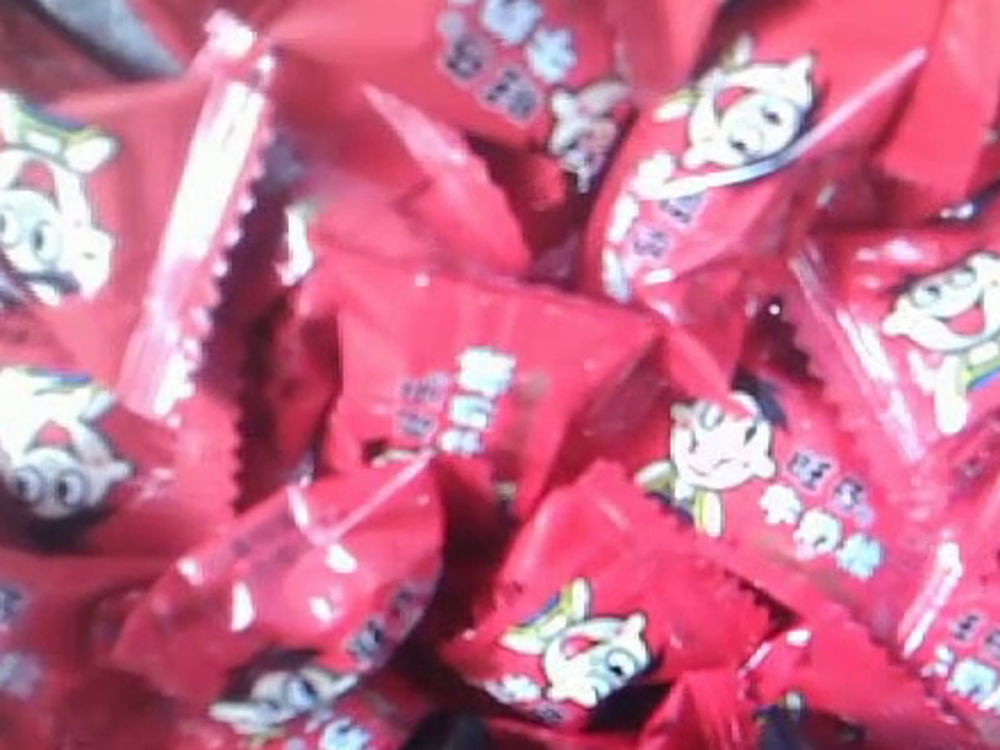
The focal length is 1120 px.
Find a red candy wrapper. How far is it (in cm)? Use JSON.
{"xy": [303, 596], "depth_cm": 10.3}
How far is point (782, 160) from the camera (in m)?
0.091
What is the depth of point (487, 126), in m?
0.096
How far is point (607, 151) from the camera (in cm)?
9.9
